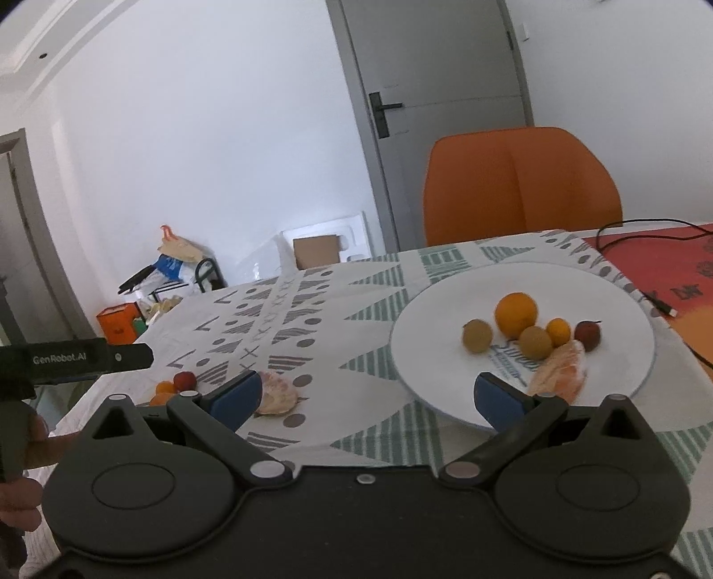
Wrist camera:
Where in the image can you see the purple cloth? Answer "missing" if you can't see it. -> missing
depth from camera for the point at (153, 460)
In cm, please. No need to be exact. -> 5
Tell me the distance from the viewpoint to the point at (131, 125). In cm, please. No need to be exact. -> 150
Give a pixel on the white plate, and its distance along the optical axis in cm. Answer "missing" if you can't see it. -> (445, 392), 21 centimetres
